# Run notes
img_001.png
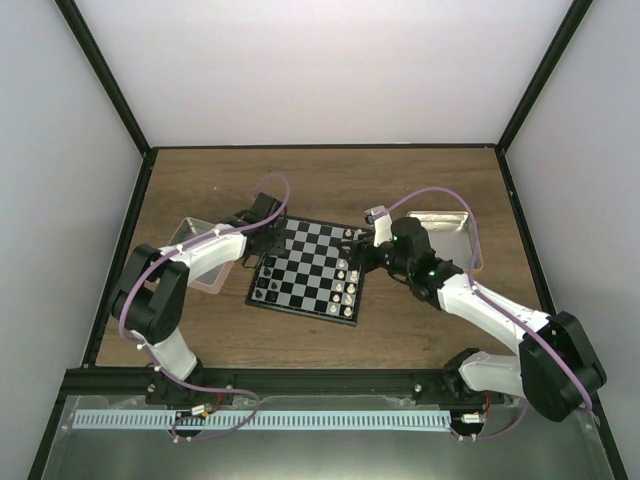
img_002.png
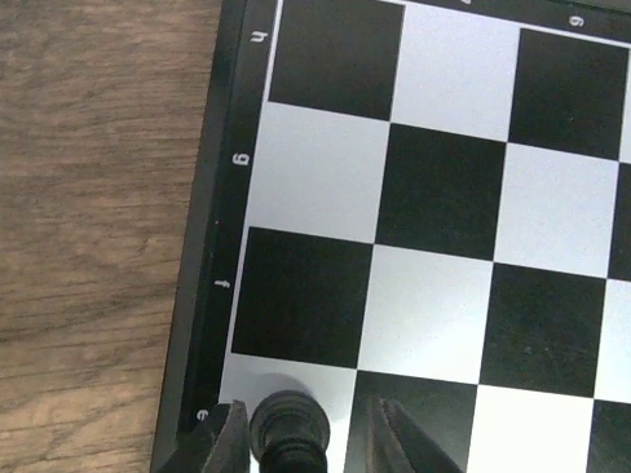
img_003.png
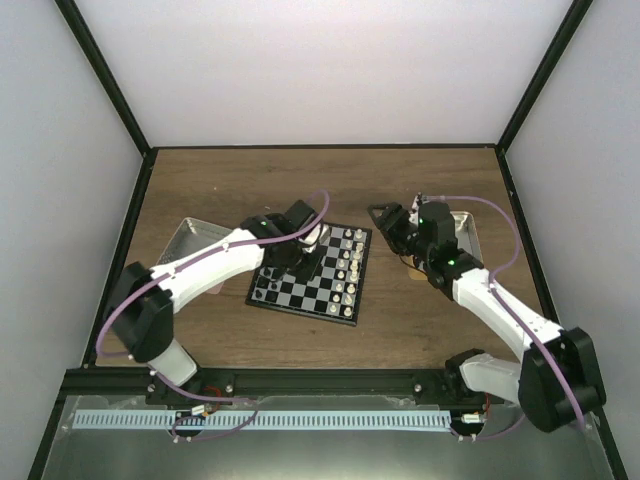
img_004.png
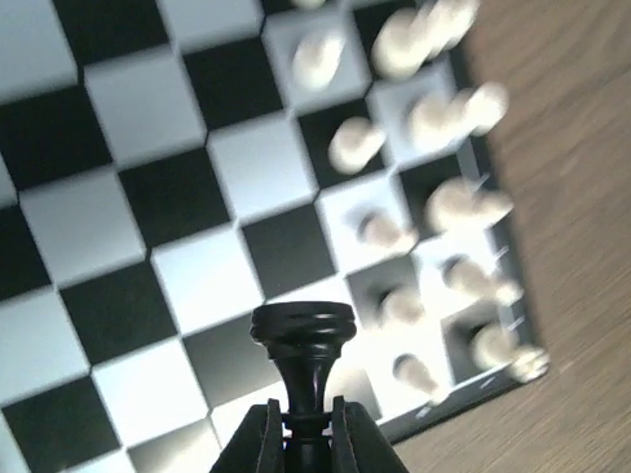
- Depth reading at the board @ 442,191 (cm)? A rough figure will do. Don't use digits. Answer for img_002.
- thirteen centimetres
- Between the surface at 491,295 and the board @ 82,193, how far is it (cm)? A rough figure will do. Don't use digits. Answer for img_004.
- sixteen centimetres
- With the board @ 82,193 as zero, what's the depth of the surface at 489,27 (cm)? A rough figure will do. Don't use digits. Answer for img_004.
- five centimetres
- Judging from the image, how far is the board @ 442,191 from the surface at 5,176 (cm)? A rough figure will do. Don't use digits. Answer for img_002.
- twelve centimetres
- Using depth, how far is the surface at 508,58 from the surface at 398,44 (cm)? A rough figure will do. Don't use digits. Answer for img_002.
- three centimetres
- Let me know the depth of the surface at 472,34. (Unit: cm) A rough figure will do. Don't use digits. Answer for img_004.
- twenty-two centimetres
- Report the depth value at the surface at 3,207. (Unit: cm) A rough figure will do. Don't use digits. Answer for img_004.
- sixteen centimetres
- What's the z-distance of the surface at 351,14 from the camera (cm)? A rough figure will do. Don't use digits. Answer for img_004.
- nineteen centimetres
